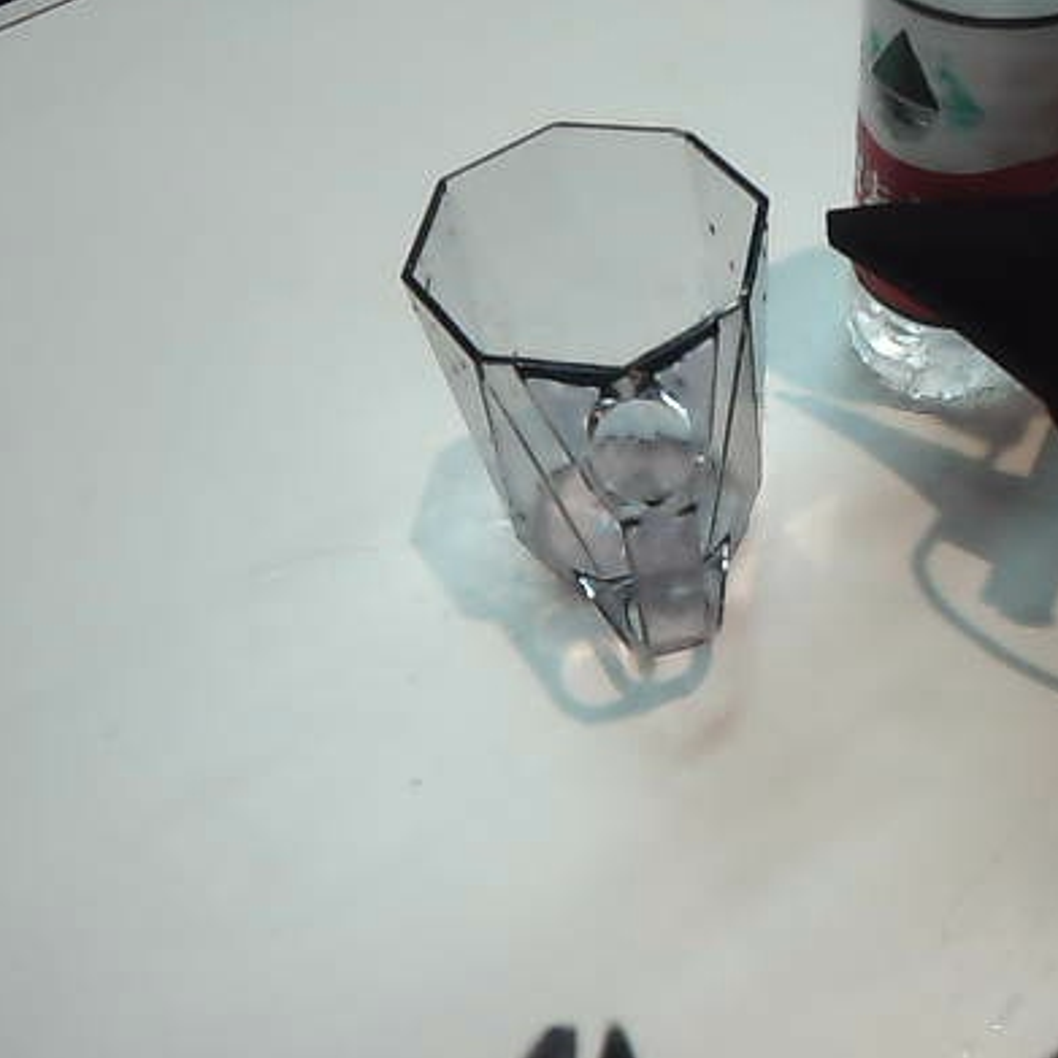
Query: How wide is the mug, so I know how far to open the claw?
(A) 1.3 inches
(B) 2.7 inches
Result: B
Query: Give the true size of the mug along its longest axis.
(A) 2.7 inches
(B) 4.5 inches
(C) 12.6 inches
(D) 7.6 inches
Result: B
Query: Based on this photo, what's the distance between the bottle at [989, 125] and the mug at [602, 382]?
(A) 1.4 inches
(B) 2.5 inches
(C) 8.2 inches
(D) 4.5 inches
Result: D
